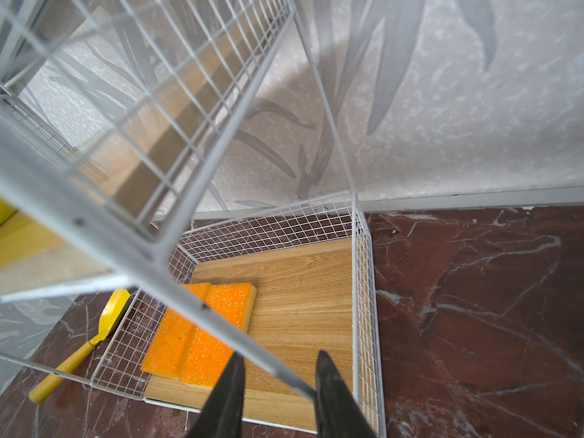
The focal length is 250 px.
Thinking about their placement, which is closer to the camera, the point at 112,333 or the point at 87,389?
the point at 87,389

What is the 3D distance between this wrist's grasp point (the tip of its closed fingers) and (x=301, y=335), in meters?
0.191

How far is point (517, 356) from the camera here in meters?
0.204

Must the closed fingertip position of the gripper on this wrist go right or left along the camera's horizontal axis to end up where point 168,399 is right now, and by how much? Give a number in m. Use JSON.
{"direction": "left", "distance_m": 0.144}

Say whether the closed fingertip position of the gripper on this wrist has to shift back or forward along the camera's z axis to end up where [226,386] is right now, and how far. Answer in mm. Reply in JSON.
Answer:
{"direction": "back", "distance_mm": 21}

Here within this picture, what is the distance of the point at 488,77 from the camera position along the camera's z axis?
239 millimetres

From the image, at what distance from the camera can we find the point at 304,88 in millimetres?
299

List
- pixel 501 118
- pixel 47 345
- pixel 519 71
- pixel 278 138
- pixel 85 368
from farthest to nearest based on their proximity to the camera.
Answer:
pixel 47 345, pixel 85 368, pixel 278 138, pixel 501 118, pixel 519 71

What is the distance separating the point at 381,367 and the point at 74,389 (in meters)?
0.498

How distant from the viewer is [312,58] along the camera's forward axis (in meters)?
0.264

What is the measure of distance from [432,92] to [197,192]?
0.281 metres

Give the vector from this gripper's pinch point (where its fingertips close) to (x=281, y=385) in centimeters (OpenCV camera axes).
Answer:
(-0.4, 10.6, 15.2)

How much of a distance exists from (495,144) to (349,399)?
1.025 feet

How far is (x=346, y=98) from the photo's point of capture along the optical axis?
291 mm

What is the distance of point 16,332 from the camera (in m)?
0.532

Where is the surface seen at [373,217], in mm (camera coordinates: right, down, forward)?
(109, -1, 343)

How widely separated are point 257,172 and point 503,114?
0.322 meters

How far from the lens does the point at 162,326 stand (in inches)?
13.46

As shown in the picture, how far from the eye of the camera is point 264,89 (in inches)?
12.40

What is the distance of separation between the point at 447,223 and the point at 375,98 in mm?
156

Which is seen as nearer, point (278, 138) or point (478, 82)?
point (478, 82)

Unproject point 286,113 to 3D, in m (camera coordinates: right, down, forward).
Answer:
(-0.009, -0.132, 0.331)

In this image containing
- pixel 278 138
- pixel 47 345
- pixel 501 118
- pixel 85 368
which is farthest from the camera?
pixel 47 345

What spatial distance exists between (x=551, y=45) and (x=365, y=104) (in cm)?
14.5

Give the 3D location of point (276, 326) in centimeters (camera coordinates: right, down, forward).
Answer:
(-1.9, 11.9, 29.0)

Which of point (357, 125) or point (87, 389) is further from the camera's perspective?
point (87, 389)

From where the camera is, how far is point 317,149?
1.171 feet
